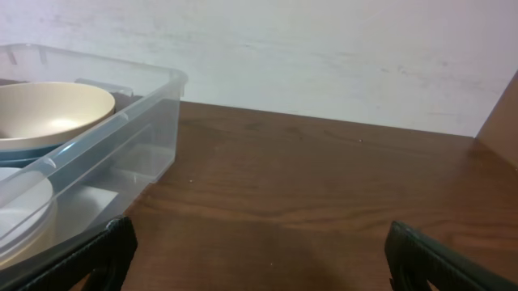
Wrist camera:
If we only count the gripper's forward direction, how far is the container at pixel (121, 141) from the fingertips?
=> 16.3 cm in the pointing direction.
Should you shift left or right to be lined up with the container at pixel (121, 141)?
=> From what I can see, left.
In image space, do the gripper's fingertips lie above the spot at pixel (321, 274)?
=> Yes.
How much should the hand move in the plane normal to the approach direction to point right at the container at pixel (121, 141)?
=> Move the gripper 13.4 cm left and 3.3 cm down.
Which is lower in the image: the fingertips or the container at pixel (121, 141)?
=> The fingertips are lower in the image.
